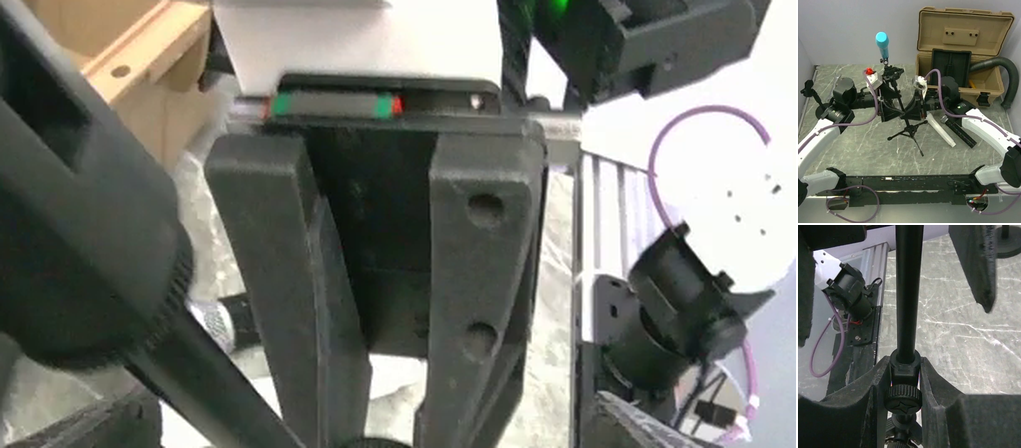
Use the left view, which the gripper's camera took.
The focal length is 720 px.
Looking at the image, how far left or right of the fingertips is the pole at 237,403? left by 2 cm
